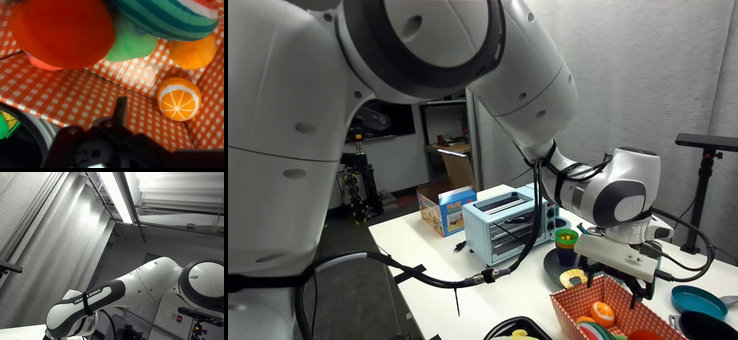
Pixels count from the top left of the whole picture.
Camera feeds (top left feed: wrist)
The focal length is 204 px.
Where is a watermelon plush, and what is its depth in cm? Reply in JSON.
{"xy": [158, 9], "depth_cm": 16.9}
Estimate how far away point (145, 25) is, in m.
0.184
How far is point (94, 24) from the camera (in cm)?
15.3
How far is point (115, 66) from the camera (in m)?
0.277
